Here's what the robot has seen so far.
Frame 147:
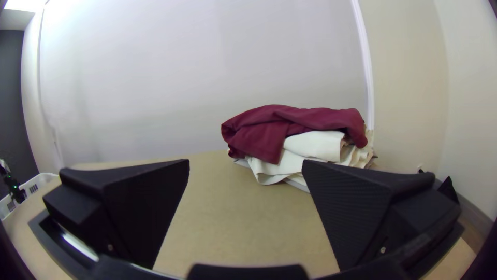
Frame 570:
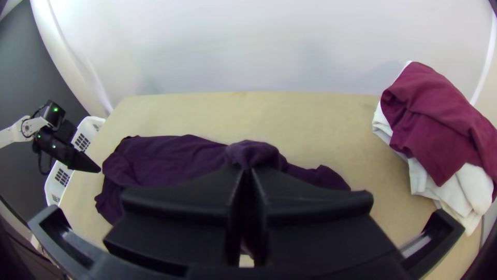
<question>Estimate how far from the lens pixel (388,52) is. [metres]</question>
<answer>0.318 m.</answer>
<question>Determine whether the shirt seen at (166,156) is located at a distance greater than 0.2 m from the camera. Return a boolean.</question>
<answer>True</answer>
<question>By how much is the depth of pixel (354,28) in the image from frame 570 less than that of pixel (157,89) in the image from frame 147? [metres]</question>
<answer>0.291 m.</answer>
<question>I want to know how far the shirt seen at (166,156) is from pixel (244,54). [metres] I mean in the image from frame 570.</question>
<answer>0.323 m.</answer>
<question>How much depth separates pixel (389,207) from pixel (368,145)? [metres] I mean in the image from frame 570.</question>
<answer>0.083 m.</answer>
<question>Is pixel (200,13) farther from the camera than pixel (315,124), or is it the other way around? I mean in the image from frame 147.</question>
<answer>Pixel (200,13).</answer>
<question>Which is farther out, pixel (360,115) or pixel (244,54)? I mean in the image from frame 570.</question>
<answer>Pixel (244,54).</answer>
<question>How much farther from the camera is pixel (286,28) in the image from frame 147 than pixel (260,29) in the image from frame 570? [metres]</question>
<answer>0.180 m.</answer>
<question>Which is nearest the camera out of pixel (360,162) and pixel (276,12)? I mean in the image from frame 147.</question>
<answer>Pixel (360,162).</answer>
